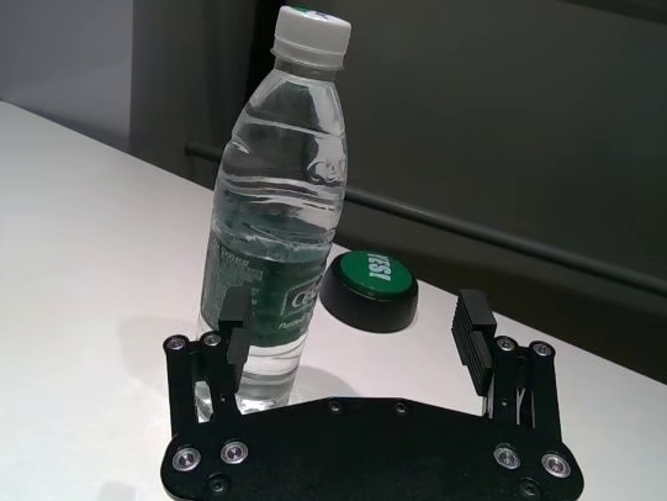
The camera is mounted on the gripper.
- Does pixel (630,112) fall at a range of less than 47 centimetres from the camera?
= No
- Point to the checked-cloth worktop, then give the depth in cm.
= Checked-cloth worktop not visible
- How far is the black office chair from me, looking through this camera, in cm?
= Not in frame
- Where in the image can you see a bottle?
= (276,225)
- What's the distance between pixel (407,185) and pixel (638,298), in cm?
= 47.8
